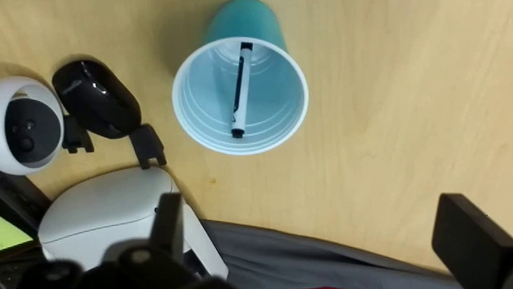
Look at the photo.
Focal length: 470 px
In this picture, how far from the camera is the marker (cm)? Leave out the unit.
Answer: 37.9
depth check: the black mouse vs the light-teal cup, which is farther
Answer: black mouse
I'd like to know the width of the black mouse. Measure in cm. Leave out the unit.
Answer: 5.7
